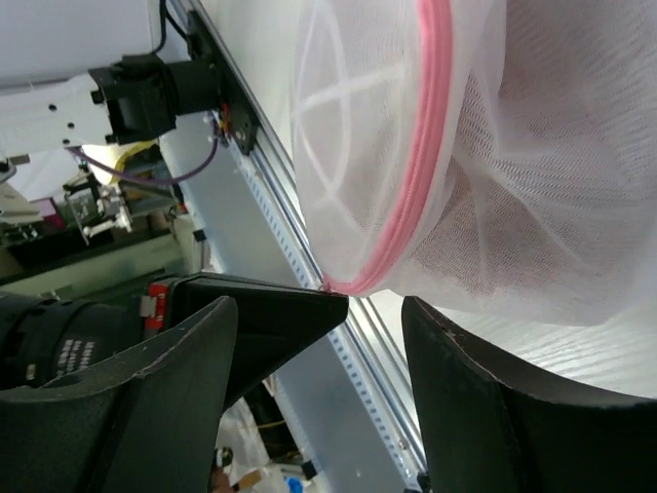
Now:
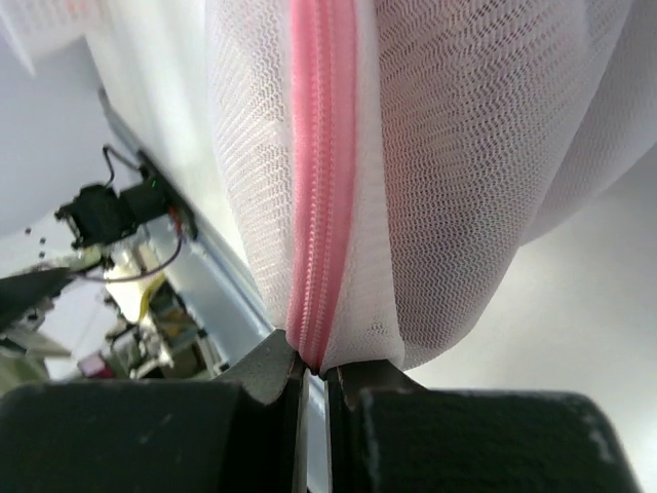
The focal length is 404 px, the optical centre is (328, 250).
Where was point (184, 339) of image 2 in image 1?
[145, 206]
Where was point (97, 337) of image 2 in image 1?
[51, 182]
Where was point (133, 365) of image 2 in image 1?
[89, 221]
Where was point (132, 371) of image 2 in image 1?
[87, 227]
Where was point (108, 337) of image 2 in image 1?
[66, 187]
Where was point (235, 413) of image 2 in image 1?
on the gripper
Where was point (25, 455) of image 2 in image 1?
on the gripper
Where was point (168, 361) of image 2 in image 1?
[126, 225]
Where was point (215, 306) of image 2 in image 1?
[235, 222]
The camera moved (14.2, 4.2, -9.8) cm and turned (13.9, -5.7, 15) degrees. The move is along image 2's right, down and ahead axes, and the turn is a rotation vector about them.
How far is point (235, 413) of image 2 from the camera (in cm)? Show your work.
In image 1: it moves with the camera, so can't triangulate
Depth ≈ 3.2 cm
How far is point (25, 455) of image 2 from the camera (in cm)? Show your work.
In image 1: it moves with the camera, so can't triangulate
Depth ≈ 3.0 cm
